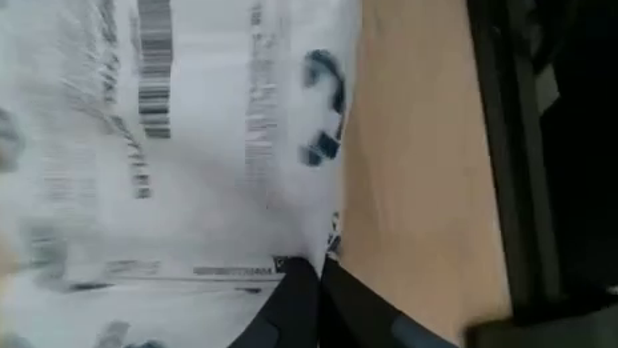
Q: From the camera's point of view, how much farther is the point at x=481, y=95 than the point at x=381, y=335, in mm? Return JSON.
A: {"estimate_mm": 123}
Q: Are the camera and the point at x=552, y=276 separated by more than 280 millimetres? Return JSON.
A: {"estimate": false}
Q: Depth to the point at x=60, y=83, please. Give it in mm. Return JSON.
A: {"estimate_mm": 148}
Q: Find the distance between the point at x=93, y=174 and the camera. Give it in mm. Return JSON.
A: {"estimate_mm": 150}
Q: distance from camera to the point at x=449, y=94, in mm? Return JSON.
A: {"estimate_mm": 188}
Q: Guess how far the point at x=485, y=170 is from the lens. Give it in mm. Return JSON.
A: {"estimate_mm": 192}
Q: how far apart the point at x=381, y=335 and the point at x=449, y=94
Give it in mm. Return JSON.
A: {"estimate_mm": 142}
